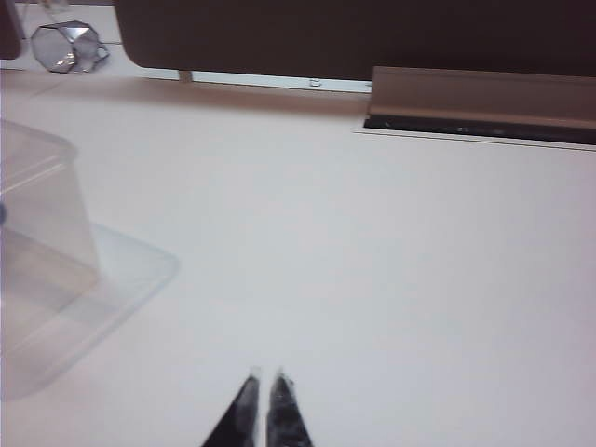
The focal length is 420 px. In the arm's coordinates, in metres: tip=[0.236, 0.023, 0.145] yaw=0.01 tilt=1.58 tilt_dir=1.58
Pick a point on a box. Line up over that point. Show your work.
Box: at (42, 214)
Spot straight below the gripper: below the picture
Offset right in the picture: about -0.158 m
Offset up in the picture: about 0.164 m
Picture right, in the arm's axes = (cos(yaw), sin(yaw)) = (cos(0.01), sin(0.01)) = (1.000, 0.010)
Picture up, in the arm's axes = (-sin(yaw), cos(yaw)) = (-0.010, 1.000)
Move = offset right * picture right + offset up * picture up = -0.158 * (1.000, 0.010) + 0.164 * (-0.010, 1.000) = (-0.160, 0.162) m
Goal = tip + move = (0.236, 0.023) + (-0.160, 0.162) = (0.076, 0.185) m
Distance to move = sqrt((-0.160)^2 + 0.162^2) = 0.228 m
Lined up already (within 0.02 m)? 0.228 >= 0.02, so no
